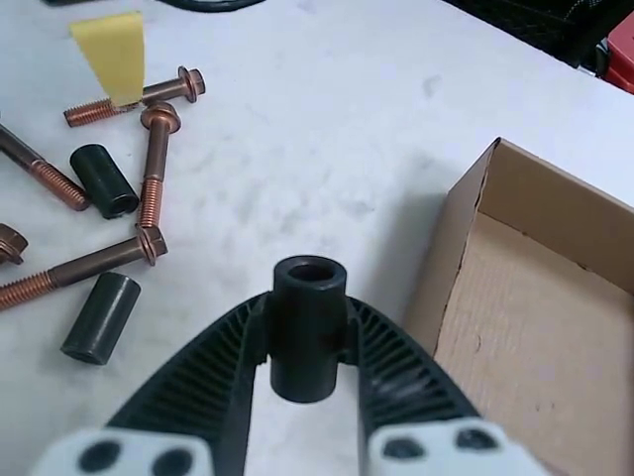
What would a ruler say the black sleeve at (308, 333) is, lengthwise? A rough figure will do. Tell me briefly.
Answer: Roughly 4 centimetres.
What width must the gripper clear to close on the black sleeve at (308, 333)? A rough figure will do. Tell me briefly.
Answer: It's about 2 centimetres across.
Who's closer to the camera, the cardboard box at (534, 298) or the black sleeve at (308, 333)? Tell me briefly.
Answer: It's the black sleeve.
